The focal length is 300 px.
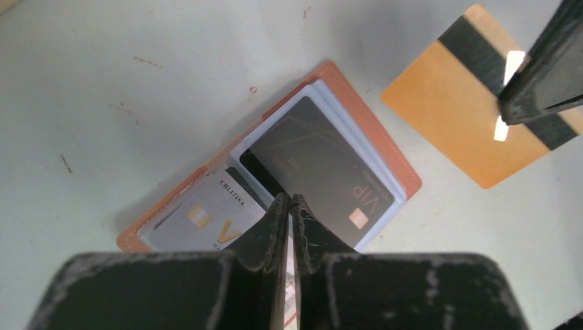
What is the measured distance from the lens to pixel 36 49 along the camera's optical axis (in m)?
0.144

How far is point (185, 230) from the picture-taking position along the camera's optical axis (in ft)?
0.539

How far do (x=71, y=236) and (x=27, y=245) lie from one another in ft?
0.063

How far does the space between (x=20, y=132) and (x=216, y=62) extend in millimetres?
102

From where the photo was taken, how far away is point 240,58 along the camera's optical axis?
16.9 cm

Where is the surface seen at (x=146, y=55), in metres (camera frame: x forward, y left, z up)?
(0.157, 0.078, 0.059)

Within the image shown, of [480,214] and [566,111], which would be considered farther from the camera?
[480,214]

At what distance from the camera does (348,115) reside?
183 mm

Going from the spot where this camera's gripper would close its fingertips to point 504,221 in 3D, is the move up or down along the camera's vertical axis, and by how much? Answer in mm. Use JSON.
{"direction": "down", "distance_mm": 24}

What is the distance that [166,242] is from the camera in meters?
0.162

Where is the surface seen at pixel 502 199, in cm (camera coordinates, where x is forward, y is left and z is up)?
(22.3, -16.0, -2.5)

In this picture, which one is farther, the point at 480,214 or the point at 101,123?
the point at 480,214

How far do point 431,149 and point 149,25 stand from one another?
190 millimetres

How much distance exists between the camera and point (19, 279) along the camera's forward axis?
0.477 ft

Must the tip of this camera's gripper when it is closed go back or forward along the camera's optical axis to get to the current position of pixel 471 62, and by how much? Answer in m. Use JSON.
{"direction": "back", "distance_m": 0.021}

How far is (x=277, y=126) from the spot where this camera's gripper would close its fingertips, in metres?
0.042

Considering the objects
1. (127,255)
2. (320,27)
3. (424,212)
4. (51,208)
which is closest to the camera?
(127,255)

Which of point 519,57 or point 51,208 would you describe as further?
point 51,208

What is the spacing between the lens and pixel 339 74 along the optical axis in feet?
0.602

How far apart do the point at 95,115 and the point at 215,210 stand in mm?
79

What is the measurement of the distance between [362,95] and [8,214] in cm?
20.2

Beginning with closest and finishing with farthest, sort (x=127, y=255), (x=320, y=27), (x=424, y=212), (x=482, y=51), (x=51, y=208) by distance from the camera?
(x=127, y=255)
(x=482, y=51)
(x=51, y=208)
(x=320, y=27)
(x=424, y=212)

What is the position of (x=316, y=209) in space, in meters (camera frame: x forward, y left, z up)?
(0.171, -0.014, -0.025)

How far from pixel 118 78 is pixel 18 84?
0.044 meters

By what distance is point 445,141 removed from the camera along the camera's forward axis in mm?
149

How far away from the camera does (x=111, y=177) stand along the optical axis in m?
0.154

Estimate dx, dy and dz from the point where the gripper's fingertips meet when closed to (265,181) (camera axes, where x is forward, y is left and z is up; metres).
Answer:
(0.013, 0.013, 0.009)
